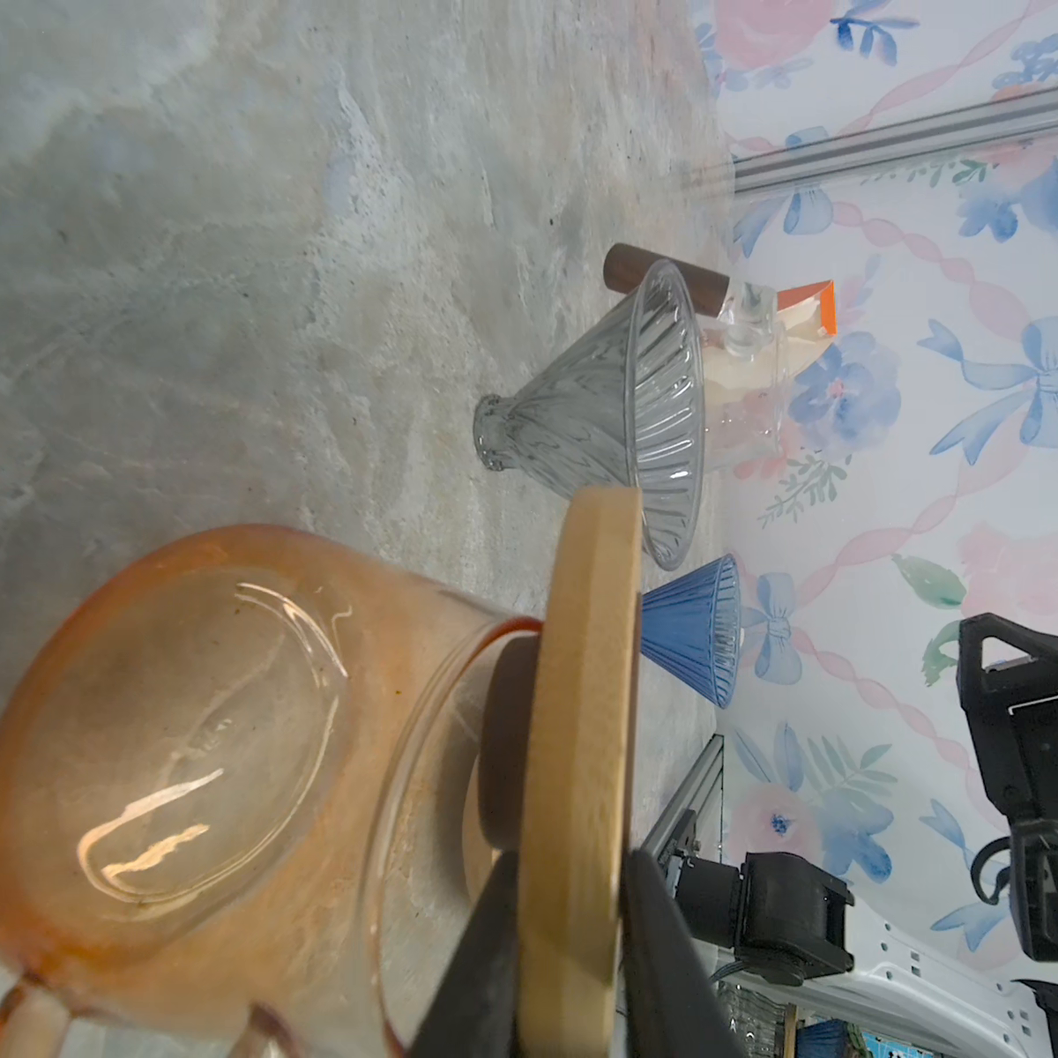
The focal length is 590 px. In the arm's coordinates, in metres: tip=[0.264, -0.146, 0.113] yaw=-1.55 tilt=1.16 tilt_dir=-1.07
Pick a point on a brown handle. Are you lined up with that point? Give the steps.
Brown handle: pixel (625, 258)
Going straight down, the gripper lands at: (158, 768)
Offset right in the picture ≈ 0.207 m
Offset up in the picture ≈ 0.181 m
Picture right, in the arm's axes = (cos(yaw), sin(yaw)) = (cos(-1.55), sin(-1.55)) = (0.021, -1.000)
Picture up, in the arm's axes = (-sin(yaw), cos(yaw)) = (1.000, 0.021)
Move = offset right × picture right + offset up × picture up = 0.207 × (0.021, -1.000) + 0.181 × (1.000, 0.021) = (0.185, -0.203) m
Goal = tip + move = (0.264, -0.146) + (0.185, -0.203) = (0.449, -0.349) m
Distance to move = √(0.185² + (-0.203)²) = 0.275 m
Lined up (within 0.02 m)? 0.275 ≥ 0.02, so no
